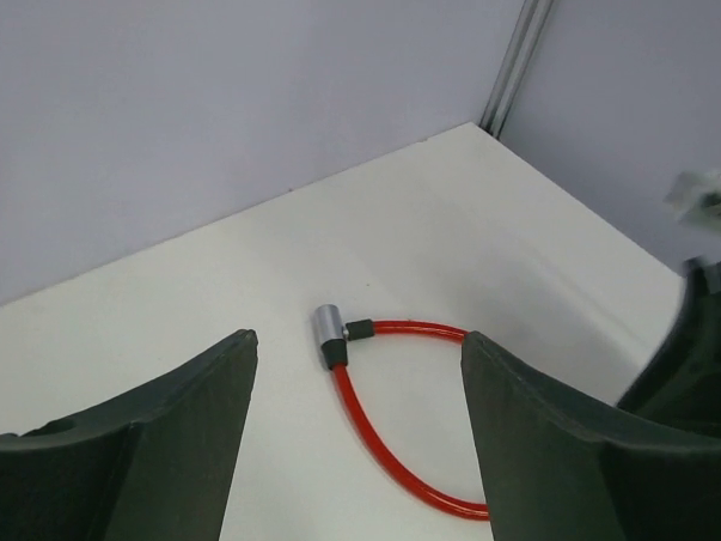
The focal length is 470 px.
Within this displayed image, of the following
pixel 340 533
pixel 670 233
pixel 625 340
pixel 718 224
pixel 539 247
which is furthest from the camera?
pixel 670 233

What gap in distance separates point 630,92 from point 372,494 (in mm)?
561

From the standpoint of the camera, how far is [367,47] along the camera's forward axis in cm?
49.5

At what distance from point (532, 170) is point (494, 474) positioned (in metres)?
0.620

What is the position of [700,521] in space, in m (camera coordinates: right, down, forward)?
(0.037, 0.027, 0.048)

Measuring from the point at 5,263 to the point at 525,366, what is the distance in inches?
17.93

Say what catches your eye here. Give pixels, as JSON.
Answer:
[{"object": "cable lock", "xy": [377, 447]}]

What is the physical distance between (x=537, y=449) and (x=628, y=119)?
63.6 centimetres

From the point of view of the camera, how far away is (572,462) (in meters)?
0.071

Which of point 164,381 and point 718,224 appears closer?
point 164,381

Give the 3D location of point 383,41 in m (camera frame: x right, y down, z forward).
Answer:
(0.025, -0.246, 0.503)

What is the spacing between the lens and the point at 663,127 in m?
0.563

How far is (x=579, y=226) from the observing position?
59.6cm

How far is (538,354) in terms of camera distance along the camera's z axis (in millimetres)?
461

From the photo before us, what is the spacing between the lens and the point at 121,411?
0.277 ft

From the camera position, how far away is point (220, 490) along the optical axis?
114 mm

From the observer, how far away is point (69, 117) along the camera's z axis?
0.360 meters

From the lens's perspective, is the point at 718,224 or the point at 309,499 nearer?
the point at 718,224
